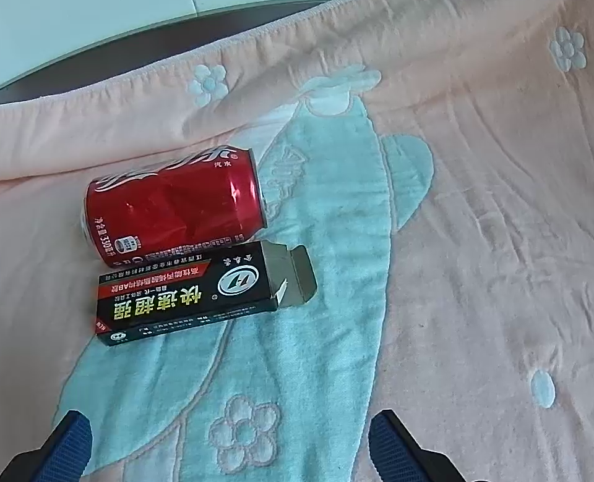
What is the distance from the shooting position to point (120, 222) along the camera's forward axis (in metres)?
0.209

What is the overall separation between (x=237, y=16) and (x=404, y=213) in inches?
9.29

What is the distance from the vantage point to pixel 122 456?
0.527 ft

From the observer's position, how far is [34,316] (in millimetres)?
226

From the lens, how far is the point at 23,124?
31.5 cm

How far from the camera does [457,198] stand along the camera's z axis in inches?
10.90

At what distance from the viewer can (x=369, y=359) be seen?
0.195m

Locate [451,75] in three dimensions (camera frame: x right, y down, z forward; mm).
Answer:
(152, -162, 321)

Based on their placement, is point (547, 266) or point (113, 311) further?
point (547, 266)

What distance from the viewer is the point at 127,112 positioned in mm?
333

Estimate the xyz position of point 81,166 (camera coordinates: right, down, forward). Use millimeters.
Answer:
(-214, -85, 342)

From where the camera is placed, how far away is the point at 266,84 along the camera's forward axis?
319 mm

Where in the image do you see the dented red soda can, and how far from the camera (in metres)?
(174,213), 0.215 metres

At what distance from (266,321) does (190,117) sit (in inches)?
8.72

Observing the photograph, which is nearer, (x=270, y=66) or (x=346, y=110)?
(x=270, y=66)

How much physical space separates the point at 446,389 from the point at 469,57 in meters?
0.288

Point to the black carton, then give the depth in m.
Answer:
[193,296], 0.205 m

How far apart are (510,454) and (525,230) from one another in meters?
0.164

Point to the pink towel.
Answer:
[538, 262]

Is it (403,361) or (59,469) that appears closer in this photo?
(59,469)
